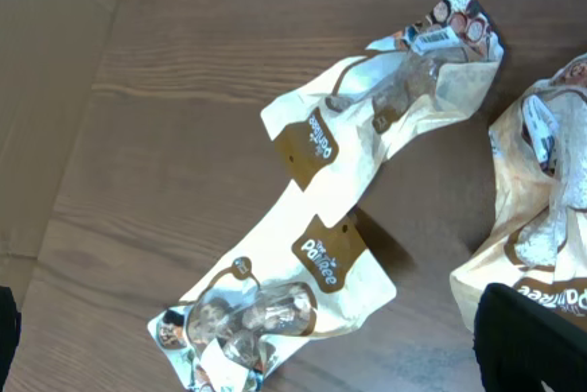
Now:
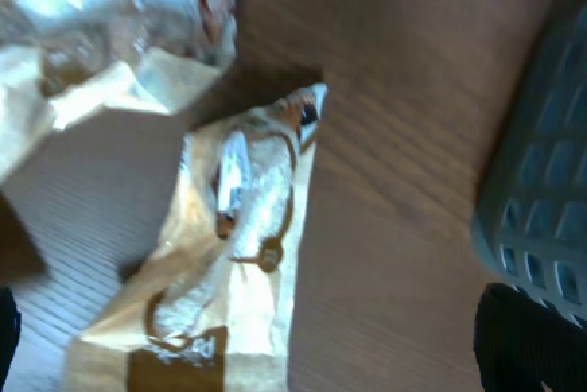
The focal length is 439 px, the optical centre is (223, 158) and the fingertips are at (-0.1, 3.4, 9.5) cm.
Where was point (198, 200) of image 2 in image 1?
[518, 172]
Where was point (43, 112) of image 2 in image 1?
[379, 144]
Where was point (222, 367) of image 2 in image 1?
out of view
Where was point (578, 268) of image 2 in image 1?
out of view
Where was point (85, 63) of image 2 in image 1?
[397, 107]
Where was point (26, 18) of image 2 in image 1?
[348, 97]
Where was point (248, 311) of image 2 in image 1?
out of view
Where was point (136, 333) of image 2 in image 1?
[505, 263]
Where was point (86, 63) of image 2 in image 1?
[398, 107]
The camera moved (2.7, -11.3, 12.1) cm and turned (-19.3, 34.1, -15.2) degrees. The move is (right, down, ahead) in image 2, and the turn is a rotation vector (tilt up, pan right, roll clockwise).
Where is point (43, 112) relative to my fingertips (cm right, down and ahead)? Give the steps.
Same point in image 1: (379, 144)
Lens distortion: small
With the camera's turn undone = (379, 144) rotated by (19.3, -34.1, 15.2) degrees = (130, -4)
Disparity in y = -4 - 112 = -116 px
Pixels from centre = -4 - 158 = -162 px
Depth = (focal length * move down - pixels from centre * move ahead) / disparity = (439 * (-11.3) - (-162) * 12.1) / (-116) = (-4960.7 - (-1960.2)) / (-116) = -3000.5 / (-116) = 25.9 cm
Right of the camera = (x - centre x) * depth / focal length = (43 - 223) * 25.9 / 439 = -10.6 cm
Down from the camera = (y - centre y) * depth / focal length = (112 - 158) * 25.9 / 439 = -2.7 cm
From the fingertips = (right, down, depth) - fingertips = (-10.6, -2.7, 25.9) - (-0.1, 3.4, 9.5) = (-10.5, -6.1, 16.4) cm
Between the fingers? no
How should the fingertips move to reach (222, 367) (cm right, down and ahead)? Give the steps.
Same point in image 1: out of view, so can't triangulate
Depth ≈ 28.7 cm
Right of the camera = (x - centre x) * depth / focal length = (222 - 223) * 28.7 / 439 = -0.1 cm
Down from the camera = (y - centre y) * depth / focal length = (367 - 158) * 28.7 / 439 = 13.7 cm
From the fingertips = (right, down, depth) - fingertips = (-0.1, 13.7, 28.7) - (-0.1, 3.4, 9.5) = (0.0, 10.3, 19.2) cm
Between the fingers? no
